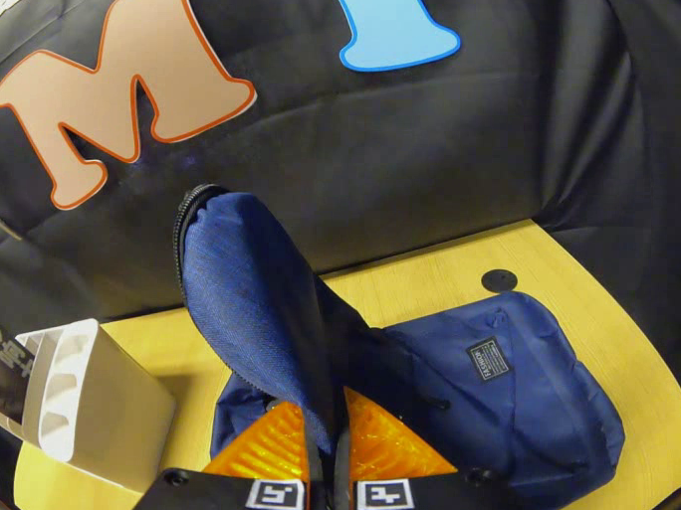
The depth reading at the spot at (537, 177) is 0.45 m.
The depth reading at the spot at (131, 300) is 0.54 m.
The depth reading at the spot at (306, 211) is 0.45 m.
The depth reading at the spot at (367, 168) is 0.42 m.
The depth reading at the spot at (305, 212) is 0.45 m.
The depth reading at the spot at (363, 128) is 0.38 m.
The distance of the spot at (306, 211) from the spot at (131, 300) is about 0.42 m.
